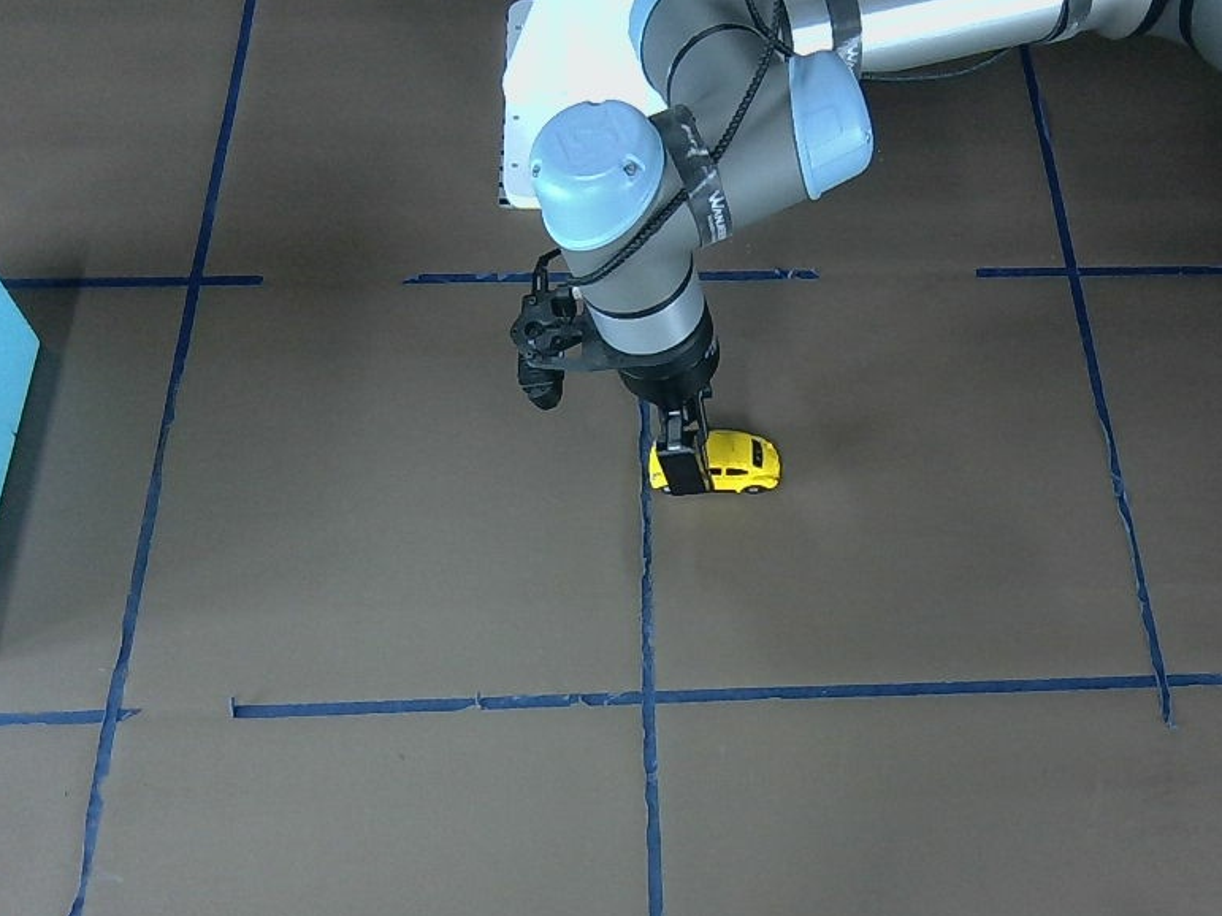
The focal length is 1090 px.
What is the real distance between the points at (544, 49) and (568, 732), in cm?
63.7
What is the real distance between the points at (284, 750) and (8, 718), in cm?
20.4
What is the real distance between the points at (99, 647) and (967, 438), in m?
0.71
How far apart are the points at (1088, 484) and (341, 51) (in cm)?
83.5
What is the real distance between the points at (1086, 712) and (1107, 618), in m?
0.08
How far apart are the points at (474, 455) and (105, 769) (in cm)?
36.1
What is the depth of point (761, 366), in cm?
96.4
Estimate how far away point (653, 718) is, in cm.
82.7
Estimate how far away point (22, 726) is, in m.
0.81
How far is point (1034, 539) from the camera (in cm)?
90.6
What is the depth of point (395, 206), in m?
1.02
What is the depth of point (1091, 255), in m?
1.02
